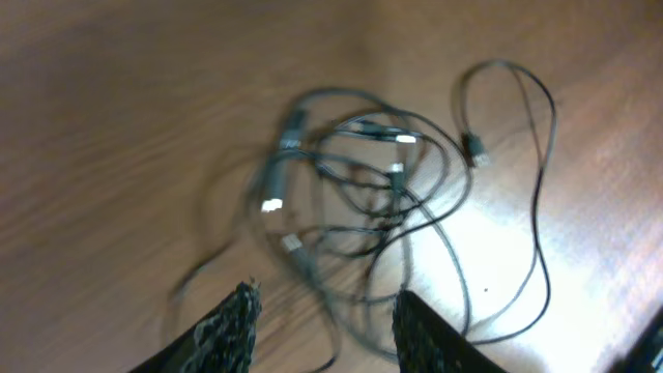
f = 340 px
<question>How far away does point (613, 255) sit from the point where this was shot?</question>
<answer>41.1 cm</answer>
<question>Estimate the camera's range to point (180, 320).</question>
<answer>24.2 cm</answer>
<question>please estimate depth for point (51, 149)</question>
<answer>21.8 cm</answer>
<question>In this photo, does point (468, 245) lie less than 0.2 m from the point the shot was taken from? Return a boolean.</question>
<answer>false</answer>
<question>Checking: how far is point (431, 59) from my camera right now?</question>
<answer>32.1 cm</answer>
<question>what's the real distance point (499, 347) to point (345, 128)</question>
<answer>27.6 cm</answer>
